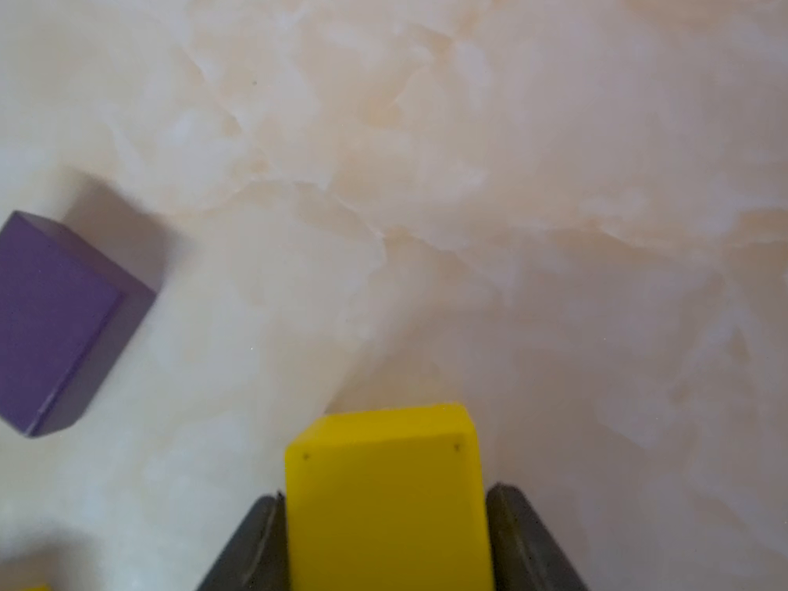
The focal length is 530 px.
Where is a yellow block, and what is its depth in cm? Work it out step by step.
Position in the image: (388, 533)
Edges: (289, 552), (488, 536)
Apparent size = sqrt((488 - 289)**2 + (552 - 536)**2) = 200 px
True size ~ 3.1 cm
Distance from the camera = focal length * true size / apparent size = 530 * 3.1 / 200 = 8.2 cm
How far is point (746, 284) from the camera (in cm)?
10.9
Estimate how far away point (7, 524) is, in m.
0.108
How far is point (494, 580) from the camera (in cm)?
8.2
